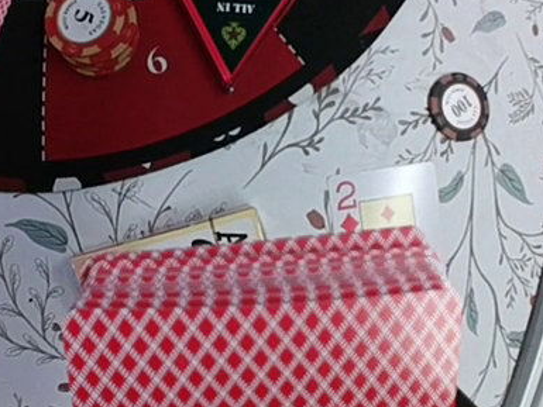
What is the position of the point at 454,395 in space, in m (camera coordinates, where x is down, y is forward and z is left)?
(0.033, 0.074, -0.031)

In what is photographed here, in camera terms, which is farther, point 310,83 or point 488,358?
point 488,358

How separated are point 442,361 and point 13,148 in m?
0.22

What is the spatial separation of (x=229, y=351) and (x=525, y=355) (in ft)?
0.90

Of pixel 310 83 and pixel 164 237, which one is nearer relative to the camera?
pixel 164 237

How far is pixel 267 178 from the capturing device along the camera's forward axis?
241 millimetres

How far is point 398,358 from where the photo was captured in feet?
0.23

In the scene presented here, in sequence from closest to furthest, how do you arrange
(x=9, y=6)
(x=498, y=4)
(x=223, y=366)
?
(x=223, y=366), (x=9, y=6), (x=498, y=4)

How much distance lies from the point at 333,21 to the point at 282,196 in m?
0.10

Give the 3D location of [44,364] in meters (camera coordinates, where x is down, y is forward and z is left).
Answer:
(0.087, 0.227, 0.120)

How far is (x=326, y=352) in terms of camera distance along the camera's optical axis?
0.07m

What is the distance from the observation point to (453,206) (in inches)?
10.14

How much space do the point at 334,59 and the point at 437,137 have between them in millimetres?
72

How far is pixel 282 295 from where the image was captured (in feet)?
0.23

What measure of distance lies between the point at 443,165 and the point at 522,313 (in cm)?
11.0

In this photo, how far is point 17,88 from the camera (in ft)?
0.71

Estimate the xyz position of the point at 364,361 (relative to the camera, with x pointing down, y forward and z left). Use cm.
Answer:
(2.4, 7.0, -1.4)

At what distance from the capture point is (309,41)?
24.0 centimetres

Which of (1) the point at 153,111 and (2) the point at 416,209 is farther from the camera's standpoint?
(2) the point at 416,209

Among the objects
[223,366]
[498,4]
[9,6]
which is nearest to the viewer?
[223,366]

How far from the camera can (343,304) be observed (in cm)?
7.0

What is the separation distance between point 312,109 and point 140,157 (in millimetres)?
90

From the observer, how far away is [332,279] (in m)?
0.07
